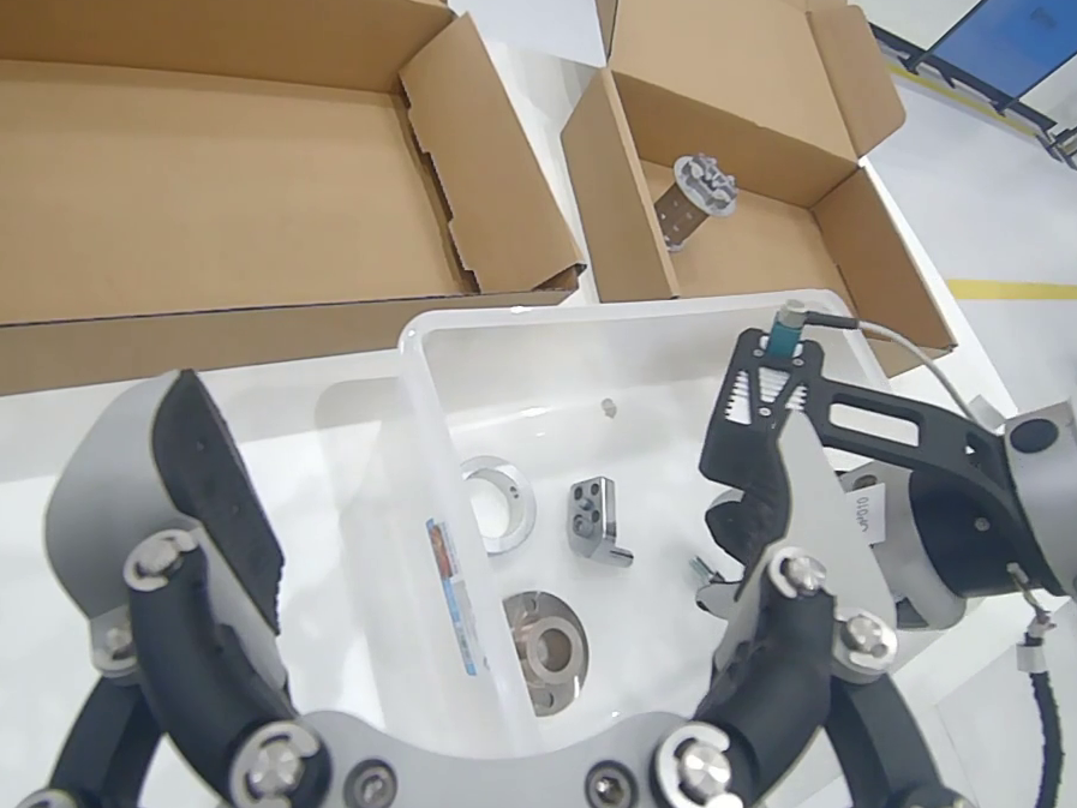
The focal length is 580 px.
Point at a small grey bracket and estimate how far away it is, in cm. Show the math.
Position in the image: (592, 502)
Opposite edges: (582, 480), (605, 563)
Size in the image = sqrt((605 - 582)^2 + (563 - 480)^2) = 86 px
True size ≈ 4.6 cm
Depth = focal length * true size / size in the image = 580 * 4.6 / 86 = 31.0 cm
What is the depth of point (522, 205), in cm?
33.0
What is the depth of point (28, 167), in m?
0.286
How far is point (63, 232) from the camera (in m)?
0.280
